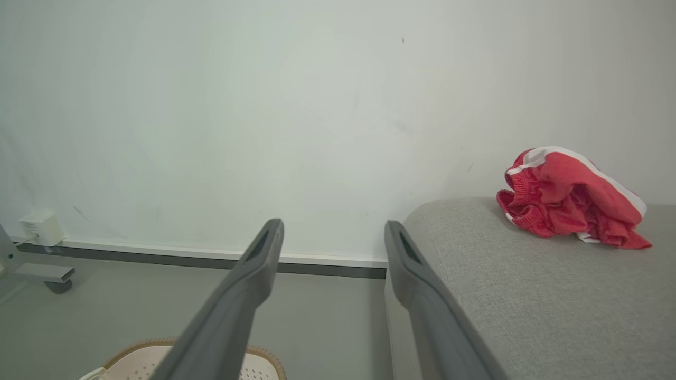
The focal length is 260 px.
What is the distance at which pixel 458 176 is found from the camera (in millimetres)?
590

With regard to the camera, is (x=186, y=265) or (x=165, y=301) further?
(x=186, y=265)

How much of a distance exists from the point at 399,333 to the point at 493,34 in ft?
1.791

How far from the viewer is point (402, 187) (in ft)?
2.016

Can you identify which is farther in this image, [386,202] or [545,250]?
[386,202]

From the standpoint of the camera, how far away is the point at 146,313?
639mm

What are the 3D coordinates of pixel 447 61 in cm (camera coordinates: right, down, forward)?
(20.8, -28.3, 48.1)

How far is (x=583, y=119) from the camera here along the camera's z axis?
0.506m

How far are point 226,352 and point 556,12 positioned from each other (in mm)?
673

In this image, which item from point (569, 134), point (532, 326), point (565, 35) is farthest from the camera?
point (569, 134)

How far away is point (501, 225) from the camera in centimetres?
36.7

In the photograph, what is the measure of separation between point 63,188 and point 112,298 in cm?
34.1

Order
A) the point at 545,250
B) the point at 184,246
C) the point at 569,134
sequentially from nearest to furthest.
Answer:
1. the point at 545,250
2. the point at 569,134
3. the point at 184,246

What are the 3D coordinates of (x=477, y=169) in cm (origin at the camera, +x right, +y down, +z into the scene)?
(31.6, -9.4, 57.8)

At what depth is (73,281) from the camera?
716mm

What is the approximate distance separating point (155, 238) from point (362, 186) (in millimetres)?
622

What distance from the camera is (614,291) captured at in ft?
0.814

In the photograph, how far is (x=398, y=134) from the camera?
1.821 feet

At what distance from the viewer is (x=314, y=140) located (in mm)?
576

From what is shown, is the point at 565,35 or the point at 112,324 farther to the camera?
the point at 112,324

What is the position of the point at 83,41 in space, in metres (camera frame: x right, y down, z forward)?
(-0.532, -0.354, 0.505)

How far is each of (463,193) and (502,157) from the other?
111mm

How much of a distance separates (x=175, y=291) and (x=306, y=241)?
1.262 feet
